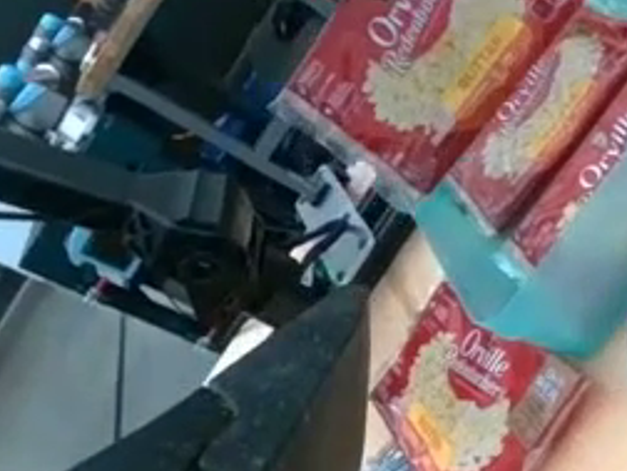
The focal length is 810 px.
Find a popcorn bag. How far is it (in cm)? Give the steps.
Pixel: (573, 80)
Endpoints: (470, 209), (621, 20)
Size in the image = √((621 − 470)² + (209 − 20)²) = 242 px
Actual size ≈ 15.3 cm
Distance from the camera = focal length × actual size / size in the image = 810 × 15.3 / 242 = 51.2 cm
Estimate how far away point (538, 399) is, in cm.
40.1
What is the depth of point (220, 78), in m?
3.23
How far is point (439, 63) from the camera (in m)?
0.45
